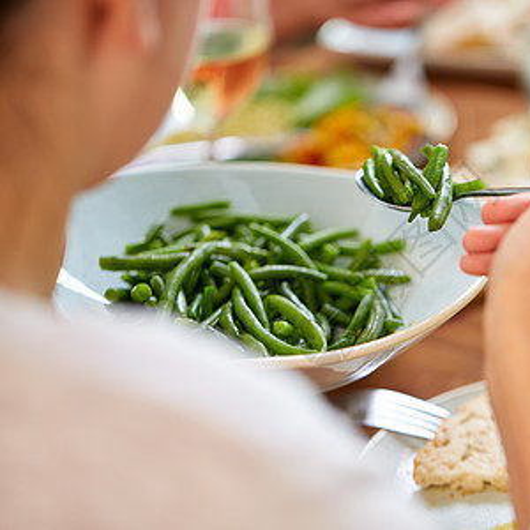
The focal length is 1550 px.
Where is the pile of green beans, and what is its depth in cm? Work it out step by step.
Pixel: (262, 278)
Edge pixels: (103, 257), (389, 299)
Size in pixels = √((389 - 103)² + (299 - 257)²) = 289 px
Actual size ≈ 17.5 cm
Depth = focal length · actual size / size in pixels = 1550 · 17.5 / 289 = 93.9 cm
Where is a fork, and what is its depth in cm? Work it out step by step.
Pixel: (391, 412)
Edge pixels: (331, 398), (440, 421)
Size in pixels = √((440 - 331)² + (421 - 398)²) = 111 px
Actual size ≈ 6.7 cm
Depth = focal length · actual size / size in pixels = 1550 · 6.7 / 111 = 93.6 cm
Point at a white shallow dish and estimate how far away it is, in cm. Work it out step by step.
Pixel: (276, 198)
Edge pixels: (71, 212), (484, 280)
Size in pixels = √((484 - 71)² + (280 - 212)²) = 419 px
Actual size ≈ 27.0 cm
Depth = focal length · actual size / size in pixels = 1550 · 27.0 / 419 = 99.9 cm
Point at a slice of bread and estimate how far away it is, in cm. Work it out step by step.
Pixel: (463, 453)
Edge pixels: (430, 486), (492, 414)
Size in pixels = √((492 - 430)² + (486 - 414)²) = 95 px
Actual size ≈ 5.4 cm
Depth = focal length · actual size / size in pixels = 1550 · 5.4 / 95 = 88.1 cm
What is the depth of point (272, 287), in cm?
93.8
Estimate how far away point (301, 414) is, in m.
0.62
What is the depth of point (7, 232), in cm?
67.8
